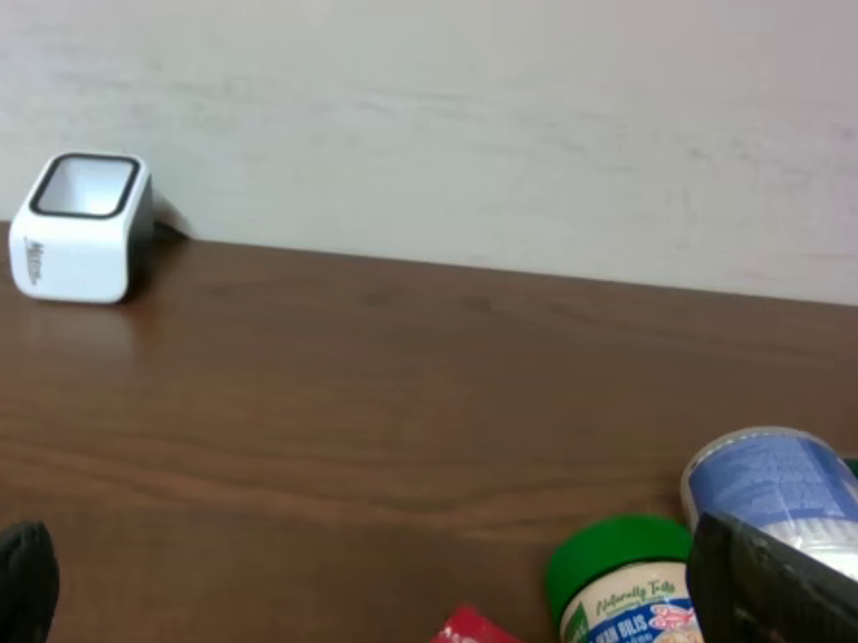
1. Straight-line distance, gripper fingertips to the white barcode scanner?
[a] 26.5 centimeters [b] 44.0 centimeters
b
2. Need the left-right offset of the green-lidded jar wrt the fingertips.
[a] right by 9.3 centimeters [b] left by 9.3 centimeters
a
